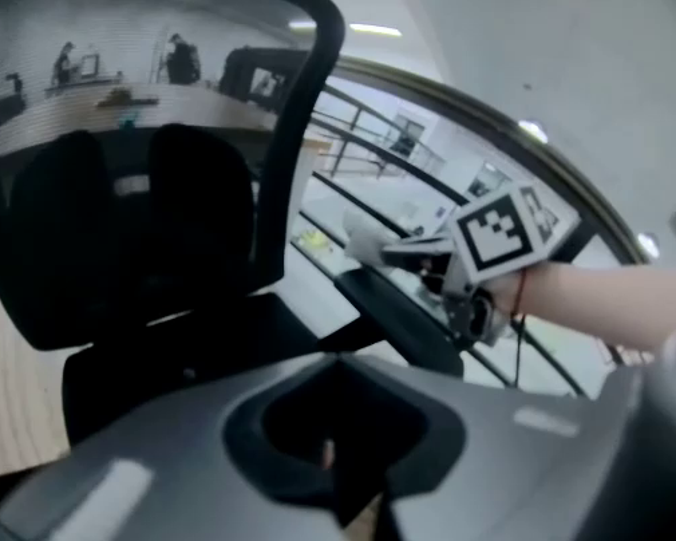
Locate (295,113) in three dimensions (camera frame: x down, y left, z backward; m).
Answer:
(-0.229, 0.062, -0.241)

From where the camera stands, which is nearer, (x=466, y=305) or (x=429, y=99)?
(x=466, y=305)

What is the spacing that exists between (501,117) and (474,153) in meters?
5.24

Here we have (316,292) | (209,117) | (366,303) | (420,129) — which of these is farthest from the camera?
(420,129)

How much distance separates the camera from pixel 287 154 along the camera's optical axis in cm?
27.0

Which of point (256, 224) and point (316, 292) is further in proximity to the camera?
point (316, 292)

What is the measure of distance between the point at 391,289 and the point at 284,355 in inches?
9.13

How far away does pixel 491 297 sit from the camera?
0.19 metres

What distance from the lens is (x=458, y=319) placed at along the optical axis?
8.44 inches

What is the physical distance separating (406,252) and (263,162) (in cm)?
23.7

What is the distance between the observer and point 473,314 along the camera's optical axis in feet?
0.67

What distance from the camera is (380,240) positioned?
0.29 m

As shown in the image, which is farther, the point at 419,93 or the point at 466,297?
the point at 419,93

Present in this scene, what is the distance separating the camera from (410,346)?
0.26 metres

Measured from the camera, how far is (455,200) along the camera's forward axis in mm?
467

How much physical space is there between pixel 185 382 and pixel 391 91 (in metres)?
0.79

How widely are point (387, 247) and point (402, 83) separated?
0.46 meters

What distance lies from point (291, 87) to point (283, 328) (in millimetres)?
424

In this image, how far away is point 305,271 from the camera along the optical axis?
2.838ft

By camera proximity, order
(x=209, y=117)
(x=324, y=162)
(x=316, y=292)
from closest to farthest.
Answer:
1. (x=209, y=117)
2. (x=316, y=292)
3. (x=324, y=162)

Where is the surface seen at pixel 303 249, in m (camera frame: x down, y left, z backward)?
(-0.093, 0.157, -0.895)

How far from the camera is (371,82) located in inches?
16.60

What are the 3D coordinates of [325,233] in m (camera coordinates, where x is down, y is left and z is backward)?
(-0.142, 0.046, -0.765)
